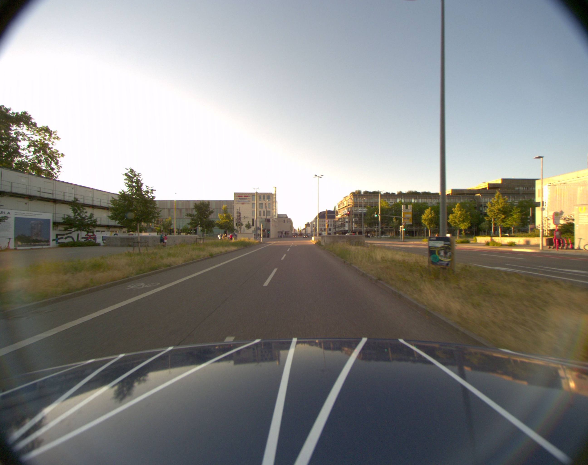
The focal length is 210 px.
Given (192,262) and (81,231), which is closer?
(192,262)

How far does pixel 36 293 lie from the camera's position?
17.6 ft

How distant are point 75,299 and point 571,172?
7044 centimetres

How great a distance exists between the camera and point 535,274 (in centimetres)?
762

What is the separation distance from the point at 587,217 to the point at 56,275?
1444 inches

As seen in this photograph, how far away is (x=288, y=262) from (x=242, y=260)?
352 centimetres

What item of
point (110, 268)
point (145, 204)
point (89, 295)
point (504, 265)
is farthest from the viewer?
point (145, 204)

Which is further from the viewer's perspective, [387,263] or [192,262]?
[192,262]

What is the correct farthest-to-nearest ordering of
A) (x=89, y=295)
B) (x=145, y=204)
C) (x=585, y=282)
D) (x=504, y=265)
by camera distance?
(x=145, y=204), (x=504, y=265), (x=585, y=282), (x=89, y=295)

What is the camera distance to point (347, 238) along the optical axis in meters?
19.4

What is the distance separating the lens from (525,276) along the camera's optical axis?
23.9 feet

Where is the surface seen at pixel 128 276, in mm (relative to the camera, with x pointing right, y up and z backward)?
(-6332, -1571, -7863)

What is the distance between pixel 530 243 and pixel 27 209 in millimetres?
60549

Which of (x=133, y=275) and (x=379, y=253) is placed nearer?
(x=133, y=275)

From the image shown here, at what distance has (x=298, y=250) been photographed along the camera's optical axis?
18892 millimetres

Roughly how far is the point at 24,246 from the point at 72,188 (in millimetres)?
10149

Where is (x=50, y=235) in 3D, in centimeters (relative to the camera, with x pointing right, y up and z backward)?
(-2868, -11, -2420)

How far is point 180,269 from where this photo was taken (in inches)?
404

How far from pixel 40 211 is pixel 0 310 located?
32.0 meters

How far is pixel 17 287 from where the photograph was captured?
5390 mm

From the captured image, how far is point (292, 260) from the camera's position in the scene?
40.7 feet

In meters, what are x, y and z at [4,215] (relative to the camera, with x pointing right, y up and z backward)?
(-28.73, 1.87, -20.42)

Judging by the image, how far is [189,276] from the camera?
853cm
